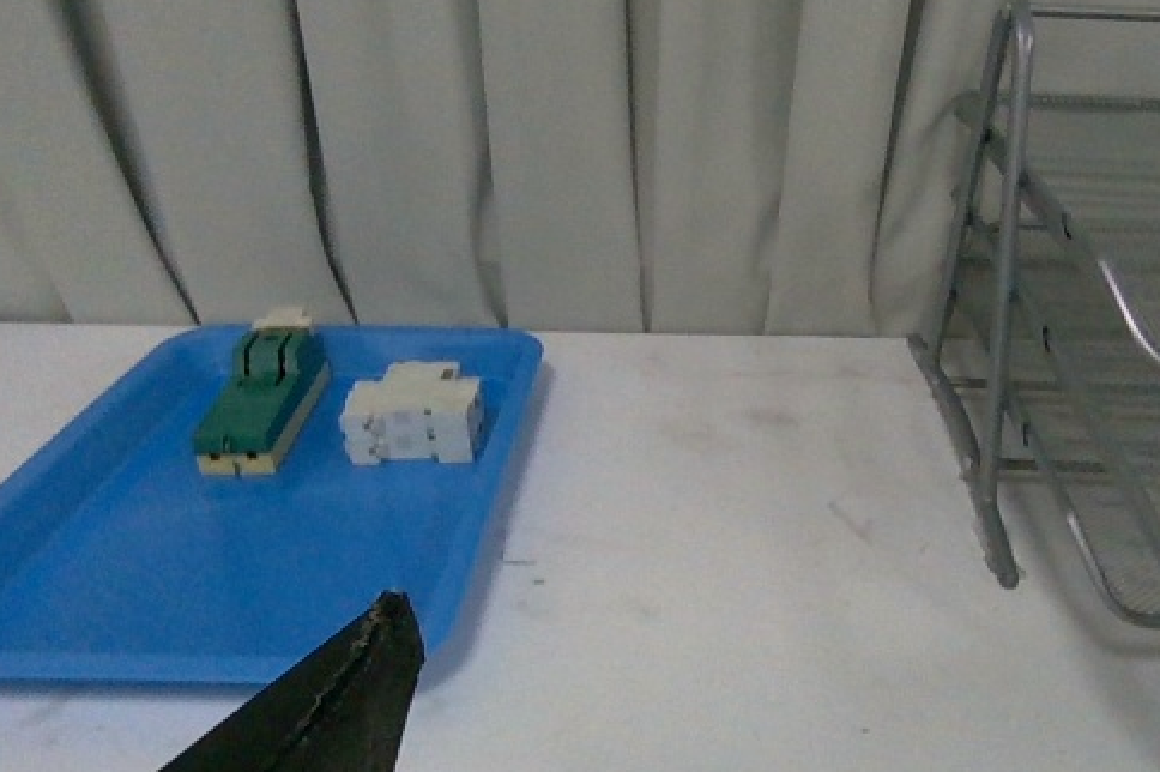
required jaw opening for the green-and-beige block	54 millimeters
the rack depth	512 millimeters
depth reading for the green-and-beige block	586 millimeters
